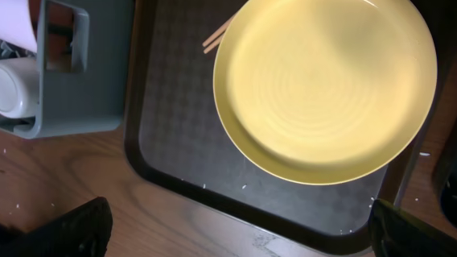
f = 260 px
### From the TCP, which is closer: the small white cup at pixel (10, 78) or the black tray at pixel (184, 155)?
the black tray

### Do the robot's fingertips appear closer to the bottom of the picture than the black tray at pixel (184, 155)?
yes

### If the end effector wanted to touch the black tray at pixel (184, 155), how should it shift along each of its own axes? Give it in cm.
6.2 cm left / 8.7 cm down / 19.1 cm forward

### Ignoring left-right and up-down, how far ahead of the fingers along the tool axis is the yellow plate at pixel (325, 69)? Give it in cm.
about 16.7 cm

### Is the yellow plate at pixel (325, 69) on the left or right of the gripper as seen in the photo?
right

